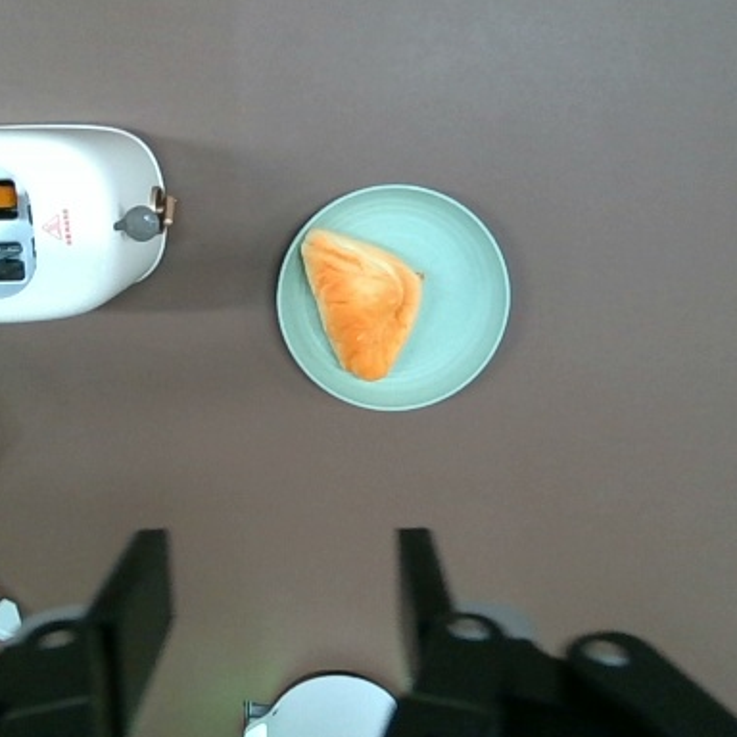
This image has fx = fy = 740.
Query: Does the triangular pastry at pixel 359,300 or the plug at pixel 0,617 sit farther from the camera?
Result: plug
Query: Which lies at a shorter distance from the camera: the green plate at pixel 451,357 or the toaster button at pixel 137,225?
Result: toaster button
Query: Is the triangular pastry at pixel 359,300's width under 200 mm?
Result: Yes.
Query: Please give distance of the plug at pixel 0,617 from the toaster button at pixel 137,225. [millimetres]
Result: 462
